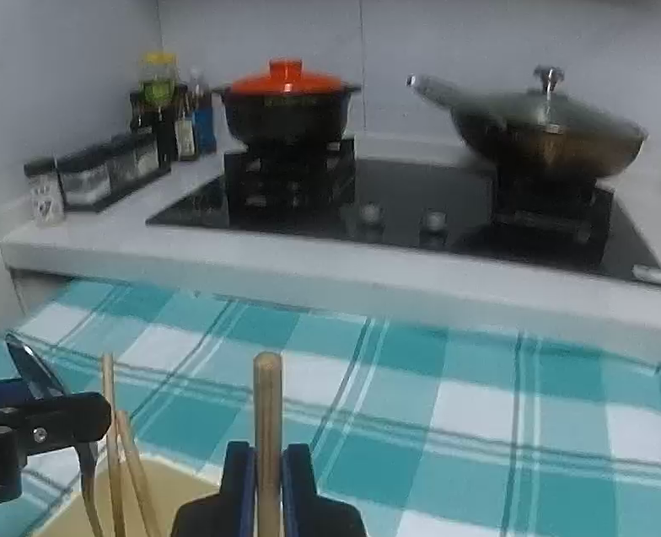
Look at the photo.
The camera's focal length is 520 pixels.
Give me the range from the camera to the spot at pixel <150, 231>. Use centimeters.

72 cm

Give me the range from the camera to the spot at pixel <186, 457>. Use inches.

16 in

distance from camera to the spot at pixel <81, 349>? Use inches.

21 in

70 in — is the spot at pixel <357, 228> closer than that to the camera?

yes

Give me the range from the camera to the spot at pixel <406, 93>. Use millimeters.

1037 mm

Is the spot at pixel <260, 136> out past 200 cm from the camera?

no

